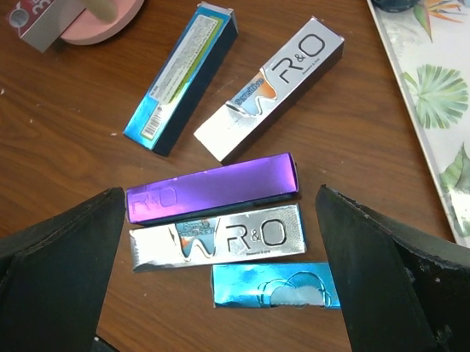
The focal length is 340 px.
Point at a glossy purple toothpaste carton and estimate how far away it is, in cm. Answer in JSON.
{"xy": [256, 181], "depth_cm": 33.5}
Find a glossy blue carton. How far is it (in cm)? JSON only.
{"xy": [277, 284], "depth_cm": 30.9}
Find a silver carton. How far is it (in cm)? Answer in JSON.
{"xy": [268, 233], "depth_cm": 32.9}
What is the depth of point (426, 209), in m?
0.329
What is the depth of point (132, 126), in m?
0.402
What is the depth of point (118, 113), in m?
0.460
